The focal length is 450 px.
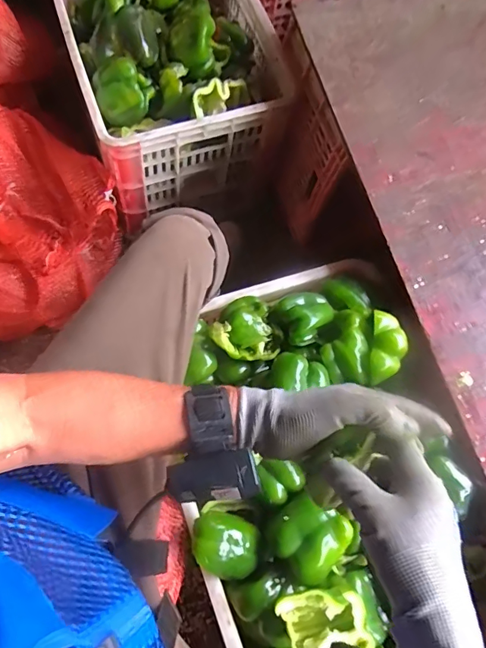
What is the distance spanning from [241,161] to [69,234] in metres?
0.371

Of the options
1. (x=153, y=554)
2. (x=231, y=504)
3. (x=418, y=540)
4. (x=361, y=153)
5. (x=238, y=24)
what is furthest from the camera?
(x=238, y=24)

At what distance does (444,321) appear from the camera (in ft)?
1.934

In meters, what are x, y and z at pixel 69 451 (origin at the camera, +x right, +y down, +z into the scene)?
(-0.142, 0.104, 0.338)

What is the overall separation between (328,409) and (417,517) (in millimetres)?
91

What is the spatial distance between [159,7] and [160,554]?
3.312 feet

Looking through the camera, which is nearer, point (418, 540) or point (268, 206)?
point (418, 540)

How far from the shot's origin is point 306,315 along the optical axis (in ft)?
1.894

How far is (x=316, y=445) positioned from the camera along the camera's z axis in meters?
0.377

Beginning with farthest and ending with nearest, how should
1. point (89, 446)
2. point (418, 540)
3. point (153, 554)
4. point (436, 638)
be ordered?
point (153, 554), point (89, 446), point (418, 540), point (436, 638)

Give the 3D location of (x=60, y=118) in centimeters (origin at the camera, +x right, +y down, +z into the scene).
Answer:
(-43.9, -48.7, 102.8)

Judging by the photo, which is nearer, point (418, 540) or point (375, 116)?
point (418, 540)

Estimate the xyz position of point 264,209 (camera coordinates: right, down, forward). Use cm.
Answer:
(3.5, -24.2, 98.8)

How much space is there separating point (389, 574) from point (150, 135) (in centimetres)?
69.4

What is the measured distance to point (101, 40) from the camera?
820mm

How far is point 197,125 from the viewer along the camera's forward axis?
0.760 meters

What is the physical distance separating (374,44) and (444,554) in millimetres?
751

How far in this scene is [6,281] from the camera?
2.704 ft

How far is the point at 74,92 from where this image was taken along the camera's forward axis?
102.2cm

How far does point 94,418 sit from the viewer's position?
340 millimetres

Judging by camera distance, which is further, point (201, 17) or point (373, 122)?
point (201, 17)

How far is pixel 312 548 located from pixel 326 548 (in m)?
0.016

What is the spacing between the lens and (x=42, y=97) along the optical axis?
1.037 m
